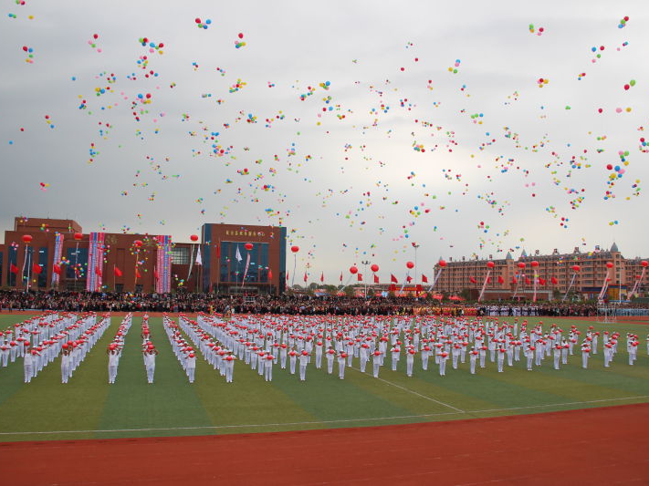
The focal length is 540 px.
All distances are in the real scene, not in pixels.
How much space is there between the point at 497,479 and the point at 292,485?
324 cm

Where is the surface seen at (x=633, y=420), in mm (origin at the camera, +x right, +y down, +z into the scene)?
(7264, 4194, 12439)

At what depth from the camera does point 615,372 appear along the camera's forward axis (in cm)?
1980

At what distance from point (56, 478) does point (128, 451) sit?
1446mm

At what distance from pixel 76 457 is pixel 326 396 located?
7.06m

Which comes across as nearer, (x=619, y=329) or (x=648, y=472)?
(x=648, y=472)

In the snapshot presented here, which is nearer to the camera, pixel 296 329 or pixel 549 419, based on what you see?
pixel 549 419

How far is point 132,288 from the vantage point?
77644mm

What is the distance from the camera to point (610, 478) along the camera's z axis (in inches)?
336

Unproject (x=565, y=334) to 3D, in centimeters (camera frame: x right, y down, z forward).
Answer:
(1585, 601, 3486)

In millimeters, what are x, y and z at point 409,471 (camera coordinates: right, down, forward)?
(1395, 3763, 8764)

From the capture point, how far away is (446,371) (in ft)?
63.6

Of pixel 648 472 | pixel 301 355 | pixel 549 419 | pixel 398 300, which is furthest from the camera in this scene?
pixel 398 300

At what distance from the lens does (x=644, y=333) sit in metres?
37.8

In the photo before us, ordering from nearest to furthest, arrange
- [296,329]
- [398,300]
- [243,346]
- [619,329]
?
[243,346] → [296,329] → [619,329] → [398,300]

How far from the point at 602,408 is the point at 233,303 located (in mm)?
41589

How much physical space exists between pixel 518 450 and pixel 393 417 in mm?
3332

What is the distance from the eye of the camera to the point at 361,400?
14.3 meters

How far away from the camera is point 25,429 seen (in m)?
10.9

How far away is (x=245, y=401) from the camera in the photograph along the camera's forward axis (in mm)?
13906

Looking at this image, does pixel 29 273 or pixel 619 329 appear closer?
pixel 619 329

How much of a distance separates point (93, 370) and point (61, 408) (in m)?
5.50

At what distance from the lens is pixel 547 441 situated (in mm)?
10579
